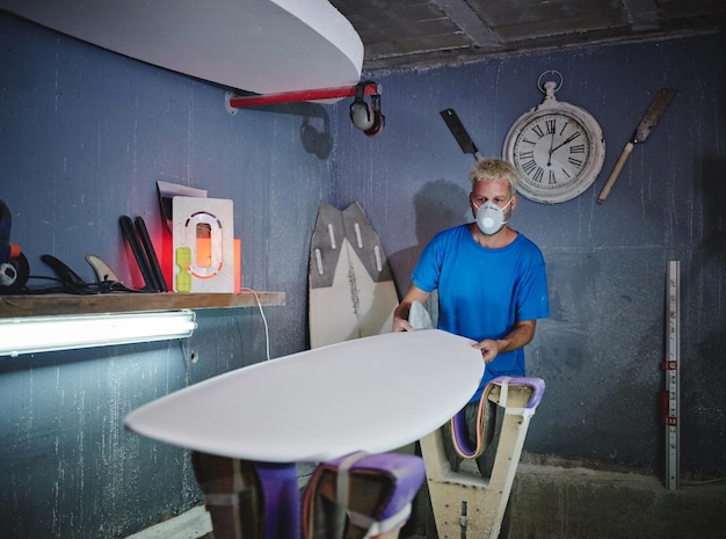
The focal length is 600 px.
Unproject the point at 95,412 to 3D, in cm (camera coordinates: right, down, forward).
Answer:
(-106, 57, 239)

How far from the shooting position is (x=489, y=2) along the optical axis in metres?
3.10

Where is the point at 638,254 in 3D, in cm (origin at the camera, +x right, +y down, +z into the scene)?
(164, -9, 359)

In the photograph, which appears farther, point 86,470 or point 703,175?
point 703,175

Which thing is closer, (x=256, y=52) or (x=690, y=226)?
(x=256, y=52)

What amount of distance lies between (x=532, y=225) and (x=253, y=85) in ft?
6.31

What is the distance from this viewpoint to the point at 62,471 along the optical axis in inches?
88.9

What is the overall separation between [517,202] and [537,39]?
979mm

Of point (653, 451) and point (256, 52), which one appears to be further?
point (653, 451)

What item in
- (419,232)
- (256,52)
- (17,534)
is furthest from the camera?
(419,232)

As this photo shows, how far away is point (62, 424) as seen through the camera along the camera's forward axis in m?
2.26

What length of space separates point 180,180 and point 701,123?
292 cm

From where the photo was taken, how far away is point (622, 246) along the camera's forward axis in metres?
3.62

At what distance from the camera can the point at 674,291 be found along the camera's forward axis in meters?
3.46

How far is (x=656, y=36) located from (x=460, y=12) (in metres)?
1.25

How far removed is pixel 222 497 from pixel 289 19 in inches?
66.8

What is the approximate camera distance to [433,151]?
4105 millimetres

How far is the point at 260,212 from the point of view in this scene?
3480 millimetres

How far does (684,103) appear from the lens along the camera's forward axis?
3516mm

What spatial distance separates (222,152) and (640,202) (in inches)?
96.2

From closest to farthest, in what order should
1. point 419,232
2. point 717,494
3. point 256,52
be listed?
point 256,52 < point 717,494 < point 419,232

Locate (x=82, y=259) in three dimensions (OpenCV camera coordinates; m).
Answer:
(-1.09, -0.04, 2.35)

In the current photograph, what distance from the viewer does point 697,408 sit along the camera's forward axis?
3.44 metres
